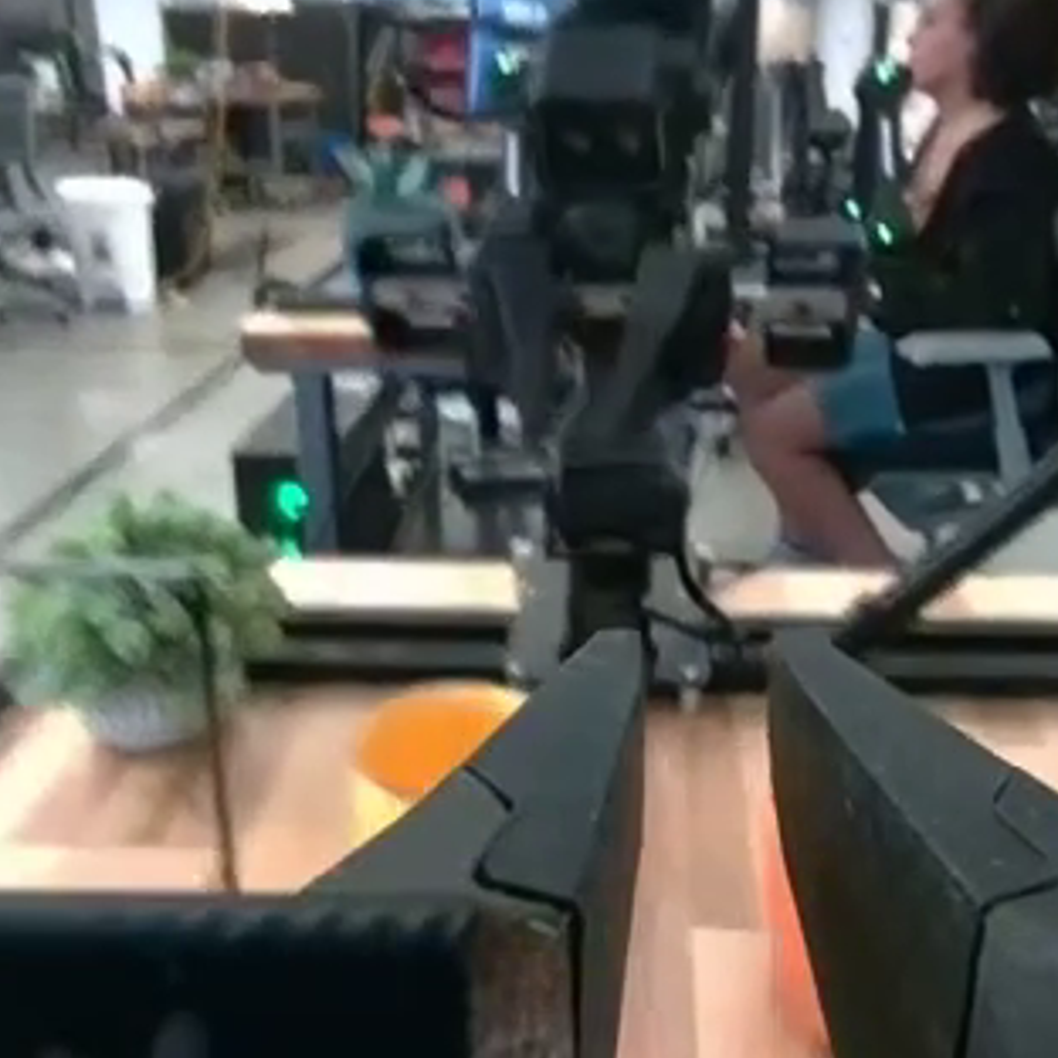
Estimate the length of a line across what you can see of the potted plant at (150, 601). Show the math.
Real size ~ 13.1 cm
Endpoints: (89, 724), (198, 506)
Apparent size = sqrt((198 - 89)**2 + (724 - 506)**2) = 244 px
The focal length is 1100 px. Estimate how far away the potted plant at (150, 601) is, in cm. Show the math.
Depth = focal length * real size / apparent size = 1100 * 13.1 / 244 = 59.1 cm
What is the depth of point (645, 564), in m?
0.669
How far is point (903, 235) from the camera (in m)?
1.828
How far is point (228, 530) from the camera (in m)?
0.609
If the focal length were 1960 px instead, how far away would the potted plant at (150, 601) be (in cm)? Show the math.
Depth = focal length * real size / apparent size = 1960 * 13.1 / 244 = 105.2 cm
